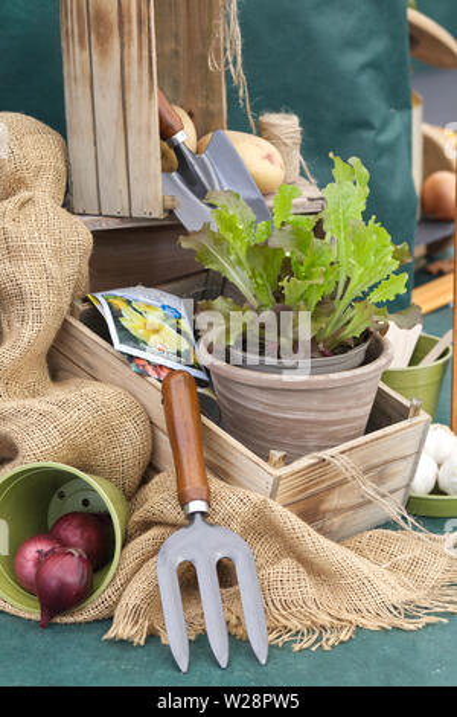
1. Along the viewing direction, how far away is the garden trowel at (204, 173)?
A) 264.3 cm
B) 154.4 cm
B
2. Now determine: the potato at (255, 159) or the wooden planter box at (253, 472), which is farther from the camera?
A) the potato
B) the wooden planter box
A
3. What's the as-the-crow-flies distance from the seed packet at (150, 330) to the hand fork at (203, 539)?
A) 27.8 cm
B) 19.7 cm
A
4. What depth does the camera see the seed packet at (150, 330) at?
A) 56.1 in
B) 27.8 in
A
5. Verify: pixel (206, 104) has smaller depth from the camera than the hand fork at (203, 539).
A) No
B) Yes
A
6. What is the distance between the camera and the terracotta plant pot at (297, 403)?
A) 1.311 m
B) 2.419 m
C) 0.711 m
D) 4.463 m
A
